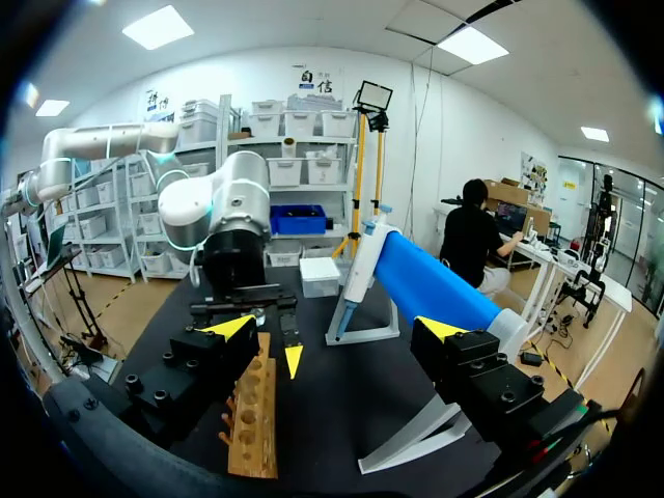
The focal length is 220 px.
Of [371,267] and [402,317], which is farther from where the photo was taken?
[402,317]

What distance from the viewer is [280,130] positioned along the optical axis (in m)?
1.791

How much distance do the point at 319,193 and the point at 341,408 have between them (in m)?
2.259

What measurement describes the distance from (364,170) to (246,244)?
89.92 inches

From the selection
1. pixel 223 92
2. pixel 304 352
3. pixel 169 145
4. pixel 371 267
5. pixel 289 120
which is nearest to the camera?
pixel 371 267

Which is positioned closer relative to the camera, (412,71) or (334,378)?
(334,378)

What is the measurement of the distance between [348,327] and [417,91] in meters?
2.814

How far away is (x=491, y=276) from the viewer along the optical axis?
133.7 centimetres

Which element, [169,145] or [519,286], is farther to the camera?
[519,286]

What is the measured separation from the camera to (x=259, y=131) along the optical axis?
165.9 centimetres

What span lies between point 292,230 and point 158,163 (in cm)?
142.1

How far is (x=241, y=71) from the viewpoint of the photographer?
1.718m

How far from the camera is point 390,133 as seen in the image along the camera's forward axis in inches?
88.75

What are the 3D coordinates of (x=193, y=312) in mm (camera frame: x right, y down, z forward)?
(-170, 84, 211)

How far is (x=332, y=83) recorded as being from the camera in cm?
196.2

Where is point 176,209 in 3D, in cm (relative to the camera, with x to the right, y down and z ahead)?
(-25.8, -5.4, 28.3)

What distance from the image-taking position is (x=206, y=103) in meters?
1.420

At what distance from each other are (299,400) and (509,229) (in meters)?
2.030

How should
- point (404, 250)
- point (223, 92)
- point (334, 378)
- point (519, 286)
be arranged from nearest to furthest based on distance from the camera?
point (404, 250) < point (334, 378) < point (223, 92) < point (519, 286)

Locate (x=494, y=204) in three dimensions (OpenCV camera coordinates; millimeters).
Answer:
(2213, -525, 2457)

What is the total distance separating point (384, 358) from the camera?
39.2 centimetres

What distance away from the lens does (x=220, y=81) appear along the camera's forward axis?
1709 millimetres

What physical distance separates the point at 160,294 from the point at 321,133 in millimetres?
2245
